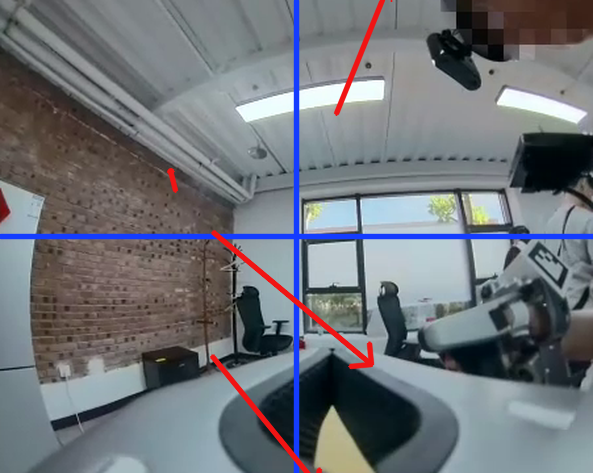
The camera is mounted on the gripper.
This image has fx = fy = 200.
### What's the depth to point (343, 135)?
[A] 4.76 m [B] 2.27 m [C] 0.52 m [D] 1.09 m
B

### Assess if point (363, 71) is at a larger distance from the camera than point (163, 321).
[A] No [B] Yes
A

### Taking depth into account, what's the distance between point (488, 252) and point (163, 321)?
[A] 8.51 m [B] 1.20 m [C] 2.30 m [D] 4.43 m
D

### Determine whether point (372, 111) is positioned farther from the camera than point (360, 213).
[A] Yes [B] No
B

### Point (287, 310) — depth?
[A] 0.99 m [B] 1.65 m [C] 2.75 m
C

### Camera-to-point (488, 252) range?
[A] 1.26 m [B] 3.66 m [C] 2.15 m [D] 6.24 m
C

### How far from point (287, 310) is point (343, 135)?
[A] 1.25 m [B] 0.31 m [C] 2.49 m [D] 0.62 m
C

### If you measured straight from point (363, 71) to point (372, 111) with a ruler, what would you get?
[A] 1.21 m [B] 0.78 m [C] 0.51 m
C

